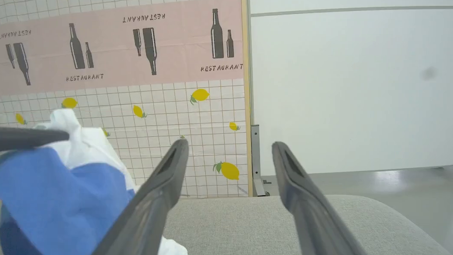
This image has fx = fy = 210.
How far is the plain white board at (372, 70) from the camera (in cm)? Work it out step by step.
Actual size ≈ 78.4 cm
Edges: (370, 11), (378, 169)
Apparent size = √((378 - 370)² + (169 - 11)²) = 158 px
Depth = focal length · actual size / apparent size = 210 · 78.4 / 158 = 104.2 cm
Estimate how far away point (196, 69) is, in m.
0.881
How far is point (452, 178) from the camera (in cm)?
106.8
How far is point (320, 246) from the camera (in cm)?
6.1
